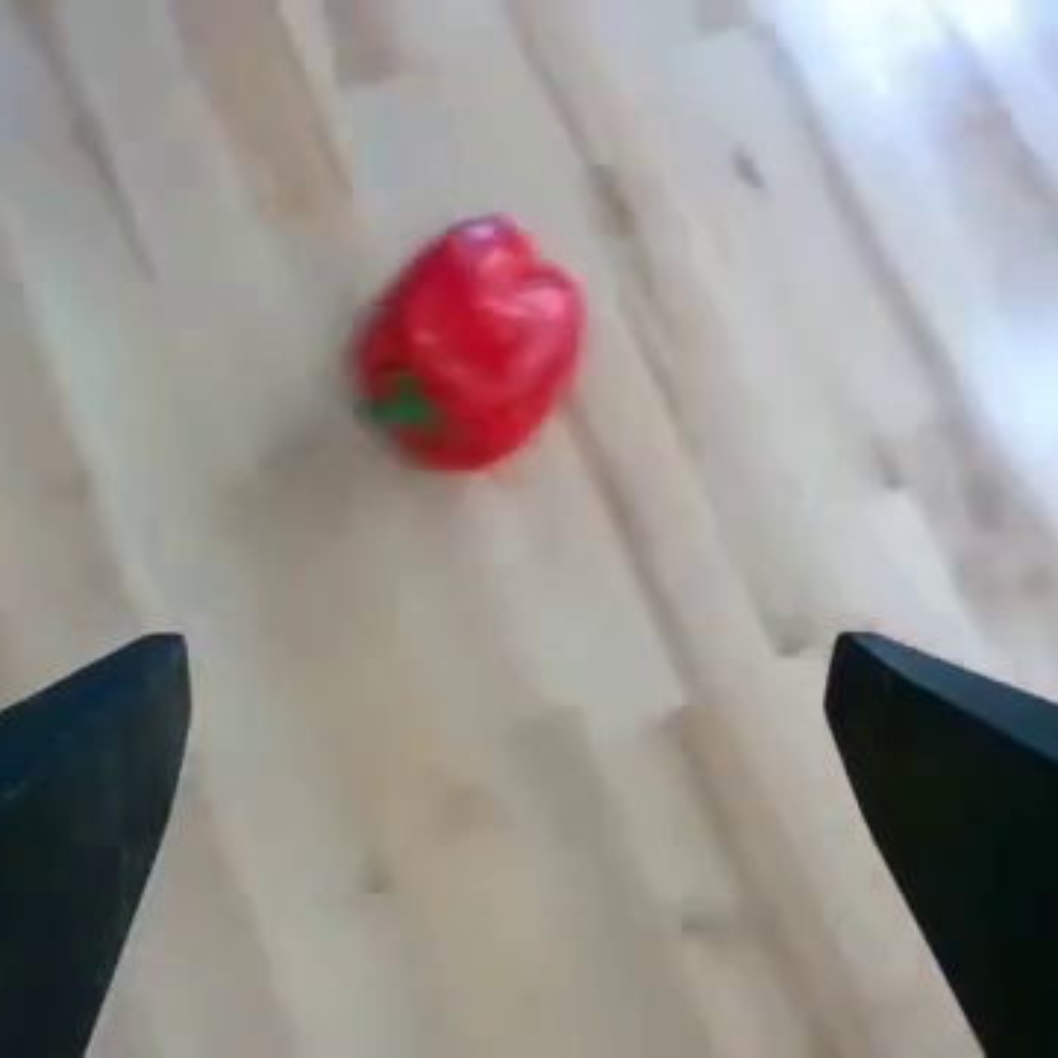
[request] How much jaw opening does the red pepper seen at (468, 339) require? Measure in inches. Just the number.
[reply] 3.2
